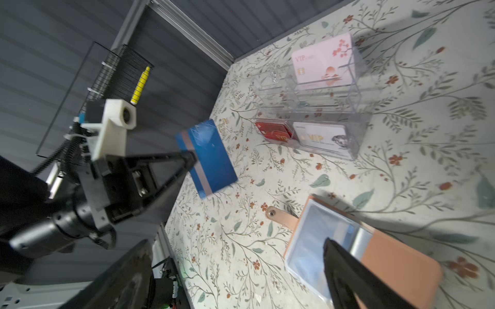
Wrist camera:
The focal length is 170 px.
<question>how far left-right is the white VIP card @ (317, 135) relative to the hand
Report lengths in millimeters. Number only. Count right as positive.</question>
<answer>127</answer>
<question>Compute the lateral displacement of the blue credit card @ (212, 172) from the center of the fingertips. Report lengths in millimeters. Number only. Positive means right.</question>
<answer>-31</answer>
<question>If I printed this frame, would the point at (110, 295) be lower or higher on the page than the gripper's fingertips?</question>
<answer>lower</answer>
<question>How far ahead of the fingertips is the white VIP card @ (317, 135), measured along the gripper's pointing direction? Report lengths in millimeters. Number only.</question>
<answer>191</answer>
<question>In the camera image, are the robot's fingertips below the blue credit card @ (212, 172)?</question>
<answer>yes</answer>
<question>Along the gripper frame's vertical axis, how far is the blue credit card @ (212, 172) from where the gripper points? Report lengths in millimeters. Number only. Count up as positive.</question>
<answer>-35</answer>
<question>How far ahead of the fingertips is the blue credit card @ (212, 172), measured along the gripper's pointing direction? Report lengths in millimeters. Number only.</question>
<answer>126</answer>
